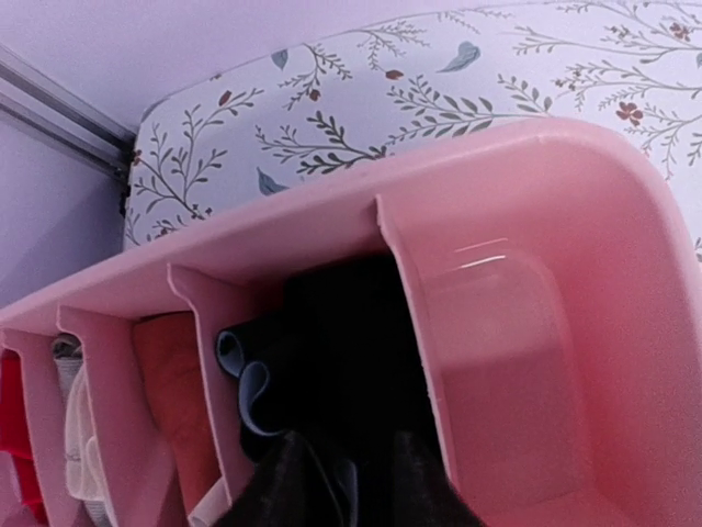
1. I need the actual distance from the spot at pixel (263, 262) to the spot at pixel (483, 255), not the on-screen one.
8.7 cm
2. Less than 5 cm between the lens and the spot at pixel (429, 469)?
no
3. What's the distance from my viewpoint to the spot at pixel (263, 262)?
11.1 cm
